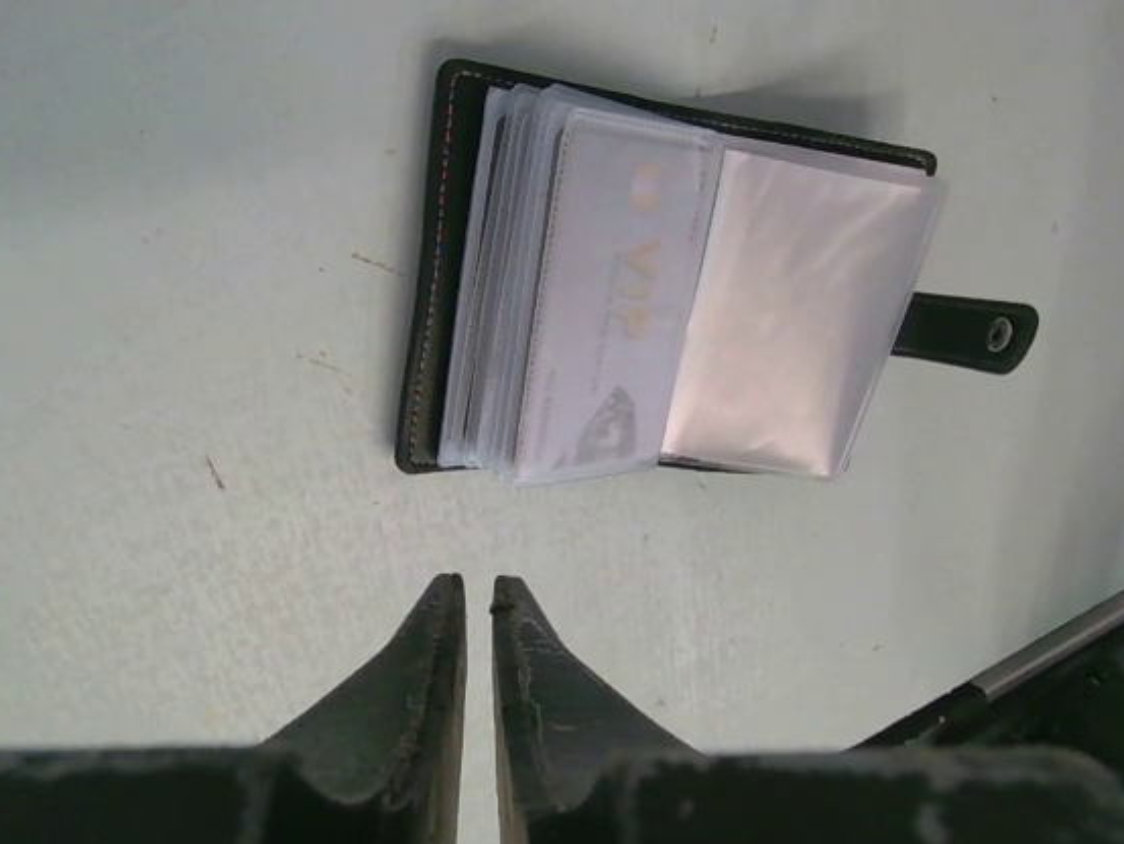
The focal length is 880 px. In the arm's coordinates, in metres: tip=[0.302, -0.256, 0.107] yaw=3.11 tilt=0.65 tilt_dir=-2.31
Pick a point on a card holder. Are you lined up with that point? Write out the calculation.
Card holder: pixel (968, 334)
Going straight down, the gripper lands at: (316, 429)
Gap right in the picture ≈ 0.187 m
Gap up in the picture ≈ 0.015 m
Picture right, in the arm's axes = (cos(yaw), sin(yaw)) = (cos(3.11), sin(3.11)) = (-1.000, 0.032)
Picture up, in the arm's axes = (-sin(yaw), cos(yaw)) = (-0.032, -1.000)
Move = gap right * picture right + gap up * picture up = 0.187 * (-1.000, 0.032) + 0.015 * (-0.032, -1.000) = (-0.187, -0.009) m
New position = tip + move = (0.302, -0.256) + (-0.187, -0.009) = (0.115, -0.265) m
Distance to move = sqrt((-0.187)^2 + (-0.009)^2) = 0.187 m
Lined up (within 0.02 m)? 0.187 >= 0.02, so no
